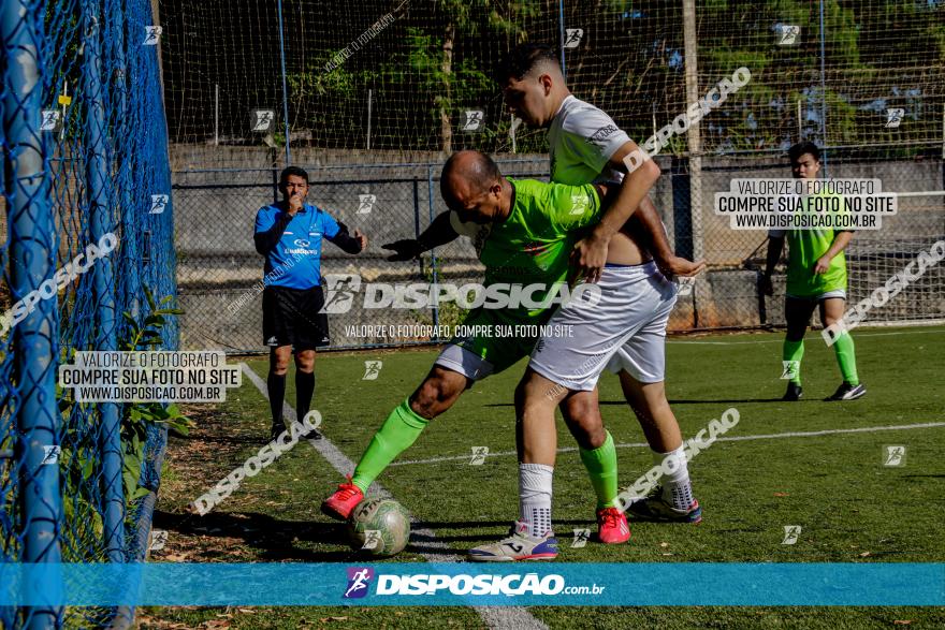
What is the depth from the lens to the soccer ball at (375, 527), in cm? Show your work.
Opposite edges: (348, 527), (410, 527)
True size across the view ≈ 26.9 cm
Size in the image = 410 - 348 = 62 px
Focal length ≈ 1000 px
Depth = focal length * true size / size in the image = 1000 * 26.9 / 62 = 433.9 cm
